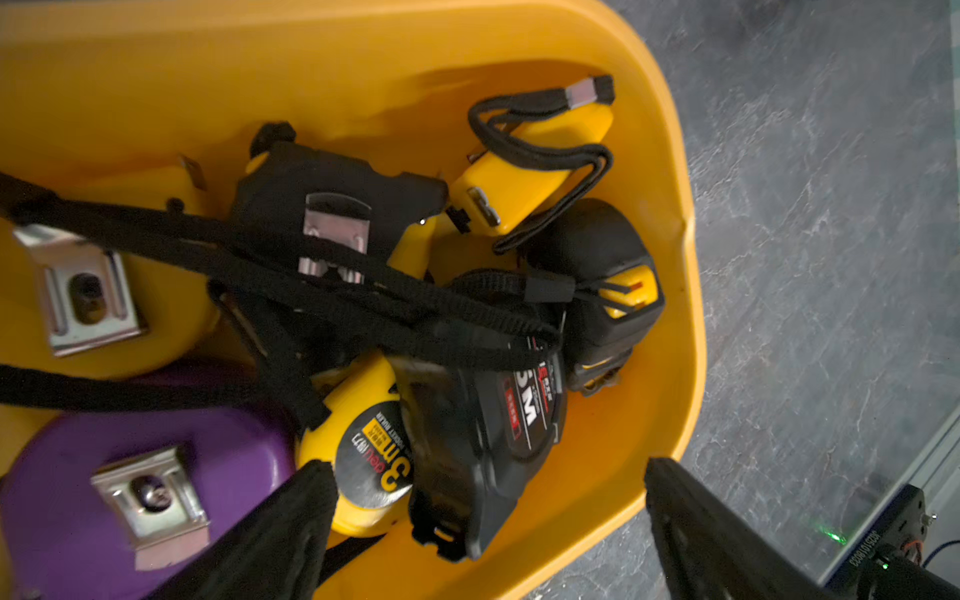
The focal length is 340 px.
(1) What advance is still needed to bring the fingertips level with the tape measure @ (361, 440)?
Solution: 2.1 centimetres
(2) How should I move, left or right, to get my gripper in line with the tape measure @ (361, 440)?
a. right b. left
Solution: b.
